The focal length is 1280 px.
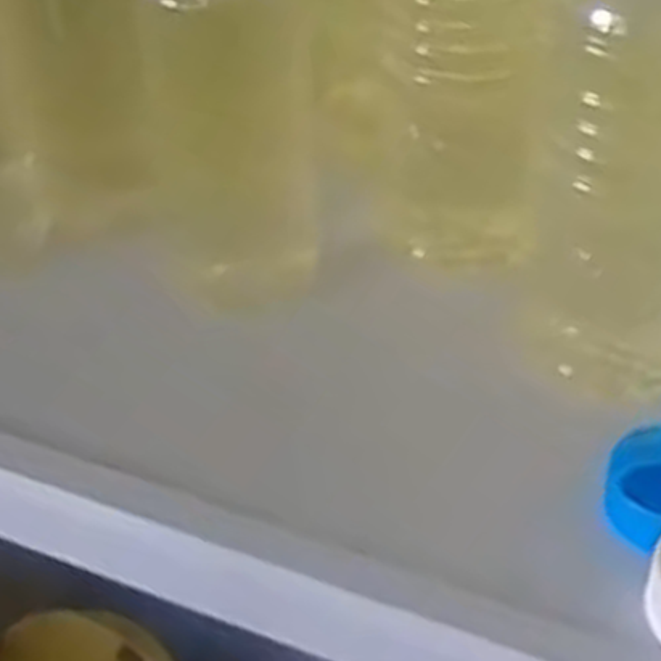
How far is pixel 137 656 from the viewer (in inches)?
27.72

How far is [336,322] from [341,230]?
37 mm

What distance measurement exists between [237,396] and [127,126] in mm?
100

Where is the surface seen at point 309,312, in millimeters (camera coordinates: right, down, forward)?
(-7, -6, 422)

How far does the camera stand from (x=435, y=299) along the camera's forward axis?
1.447 feet

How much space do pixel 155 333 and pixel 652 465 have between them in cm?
15.6

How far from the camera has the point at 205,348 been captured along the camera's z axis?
40.8 centimetres

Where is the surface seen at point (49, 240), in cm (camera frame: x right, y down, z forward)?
(-9.7, -3.1, 43.8)

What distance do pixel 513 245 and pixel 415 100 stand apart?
0.200ft

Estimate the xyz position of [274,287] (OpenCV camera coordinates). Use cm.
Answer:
(-1.9, -1.5, 42.5)

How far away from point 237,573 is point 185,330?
86 millimetres

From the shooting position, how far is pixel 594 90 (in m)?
0.331

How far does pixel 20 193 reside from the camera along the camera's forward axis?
1.426 ft

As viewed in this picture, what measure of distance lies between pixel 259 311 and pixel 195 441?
4.6 cm

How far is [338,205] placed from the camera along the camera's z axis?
0.446 m

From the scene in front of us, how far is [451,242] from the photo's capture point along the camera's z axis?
433mm

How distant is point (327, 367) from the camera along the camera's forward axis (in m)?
0.430

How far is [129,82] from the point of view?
1.378ft
